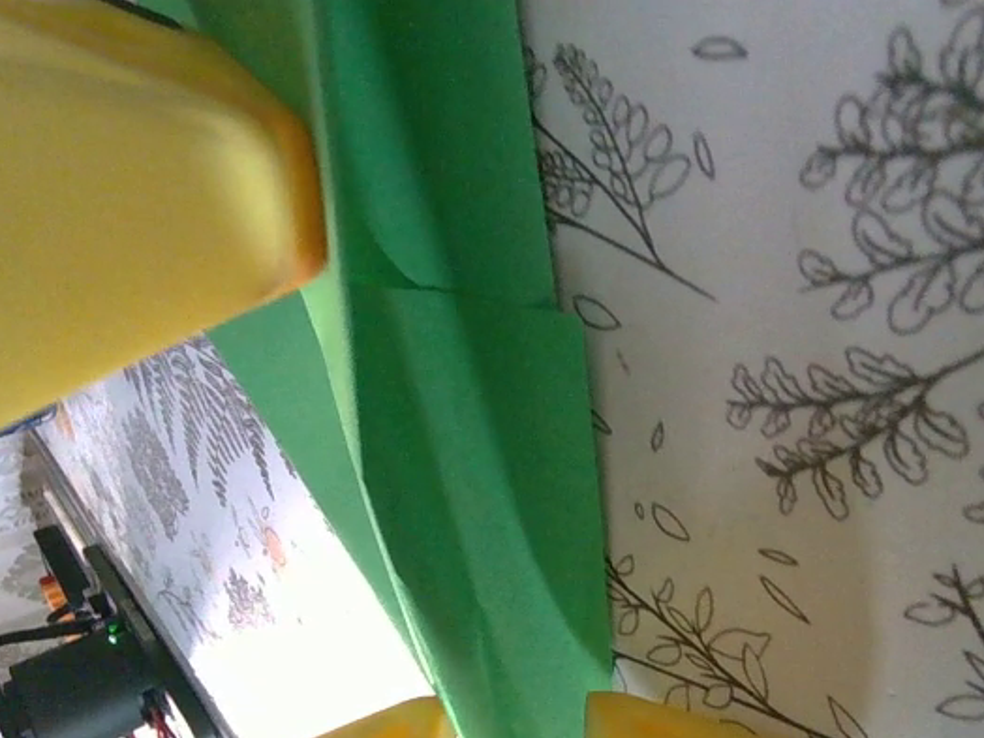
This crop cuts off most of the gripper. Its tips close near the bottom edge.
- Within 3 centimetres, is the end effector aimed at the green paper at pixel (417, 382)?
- no
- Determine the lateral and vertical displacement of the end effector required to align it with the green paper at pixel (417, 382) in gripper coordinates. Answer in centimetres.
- left by 1.2 centimetres, up by 4.4 centimetres
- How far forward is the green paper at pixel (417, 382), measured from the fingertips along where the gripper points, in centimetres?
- ~0.7 centimetres
